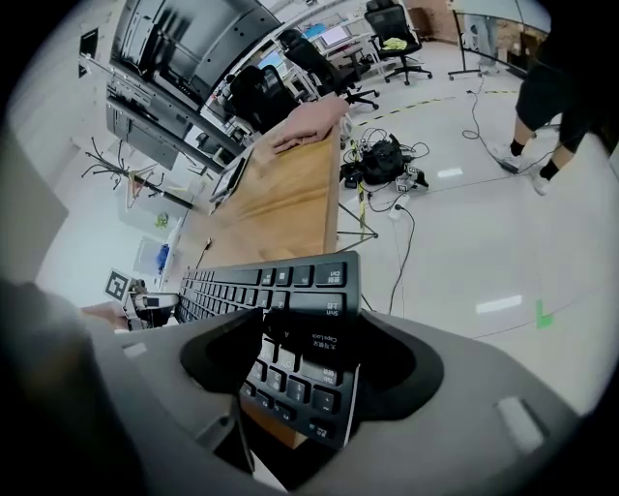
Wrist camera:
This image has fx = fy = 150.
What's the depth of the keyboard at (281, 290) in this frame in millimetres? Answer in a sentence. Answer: In camera coordinates, the keyboard at (281, 290) has a depth of 110 mm.
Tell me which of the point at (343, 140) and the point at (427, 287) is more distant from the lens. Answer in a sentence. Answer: Of the point at (343, 140) and the point at (427, 287), the more distant from the viewpoint is the point at (343, 140).
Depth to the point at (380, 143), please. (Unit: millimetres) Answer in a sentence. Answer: The z-distance from the camera to the point at (380, 143) is 881 mm.
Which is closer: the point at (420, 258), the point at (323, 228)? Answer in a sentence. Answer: The point at (420, 258) and the point at (323, 228) differ in depth, and the closer of them is the point at (323, 228).
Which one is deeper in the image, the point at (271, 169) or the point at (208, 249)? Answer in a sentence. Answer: In this photo, of the point at (208, 249) and the point at (271, 169), the more distant one is the point at (208, 249).
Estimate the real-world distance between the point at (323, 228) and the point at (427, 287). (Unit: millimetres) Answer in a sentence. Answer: The vector from the point at (323, 228) to the point at (427, 287) has a length of 758 mm.
